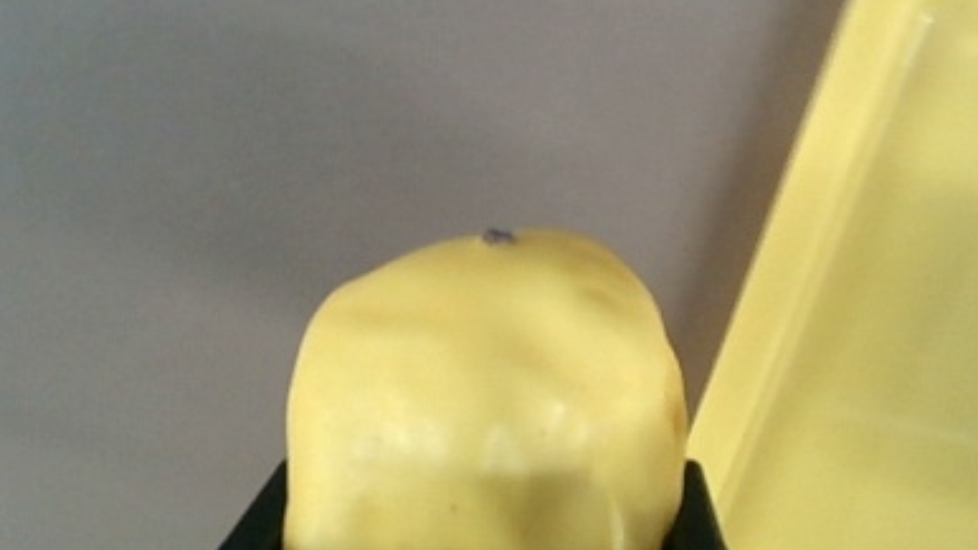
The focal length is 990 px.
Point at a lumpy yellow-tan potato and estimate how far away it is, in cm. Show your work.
Location: (487, 422)
Opposite edges: (290, 504), (675, 504)
Size in pixels = 675 - 290 = 385 px
Real size: about 5.4 cm
Depth = focal length * real size / size in pixels = 990 * 5.4 / 385 = 13.9 cm
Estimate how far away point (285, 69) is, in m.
0.306
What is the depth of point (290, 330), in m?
0.338
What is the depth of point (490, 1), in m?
0.285
